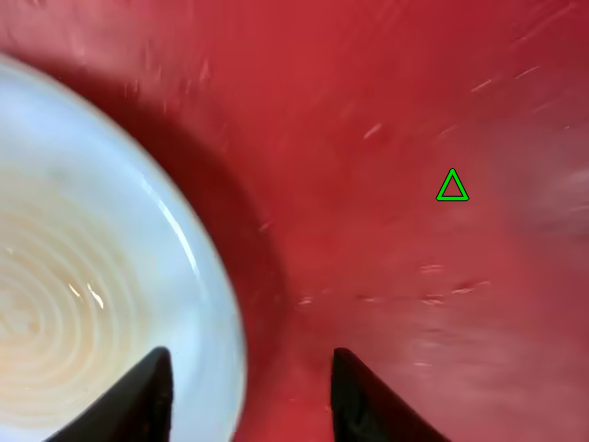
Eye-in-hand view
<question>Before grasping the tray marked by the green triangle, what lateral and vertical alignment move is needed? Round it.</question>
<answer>right by 2 in, then up by 1 in</answer>
